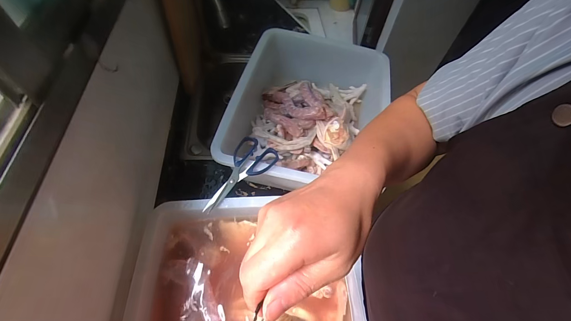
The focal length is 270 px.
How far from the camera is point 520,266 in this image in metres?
0.19

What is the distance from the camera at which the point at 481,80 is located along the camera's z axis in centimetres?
25.4

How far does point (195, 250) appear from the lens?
52.8 centimetres

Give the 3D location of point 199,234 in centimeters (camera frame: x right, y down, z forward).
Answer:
(-17.0, 14.7, 54.0)

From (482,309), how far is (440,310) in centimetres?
4.4

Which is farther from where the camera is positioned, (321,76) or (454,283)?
(321,76)

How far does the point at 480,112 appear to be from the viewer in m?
0.25

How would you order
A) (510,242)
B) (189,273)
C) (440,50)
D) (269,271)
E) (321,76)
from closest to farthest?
(269,271) → (510,242) → (189,273) → (321,76) → (440,50)

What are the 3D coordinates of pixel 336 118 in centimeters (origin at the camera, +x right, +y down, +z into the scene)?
(13.5, -11.2, 72.1)

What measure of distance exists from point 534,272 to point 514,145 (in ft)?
0.29

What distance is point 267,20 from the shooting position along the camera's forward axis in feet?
4.30

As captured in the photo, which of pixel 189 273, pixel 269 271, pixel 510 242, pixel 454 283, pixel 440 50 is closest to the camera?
pixel 269 271

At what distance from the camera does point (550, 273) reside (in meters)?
0.17

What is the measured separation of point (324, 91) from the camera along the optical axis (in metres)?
0.90

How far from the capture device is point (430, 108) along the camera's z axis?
0.32 meters

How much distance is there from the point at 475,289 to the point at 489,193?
0.253 ft

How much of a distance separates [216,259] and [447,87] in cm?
46.8

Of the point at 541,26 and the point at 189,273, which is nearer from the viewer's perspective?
the point at 541,26

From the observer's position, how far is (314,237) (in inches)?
7.08

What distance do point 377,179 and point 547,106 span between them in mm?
122

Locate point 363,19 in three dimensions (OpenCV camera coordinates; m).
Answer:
(0.497, -0.895, 1.740)

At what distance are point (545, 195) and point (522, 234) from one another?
31mm

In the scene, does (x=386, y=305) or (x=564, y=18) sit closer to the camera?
(x=564, y=18)
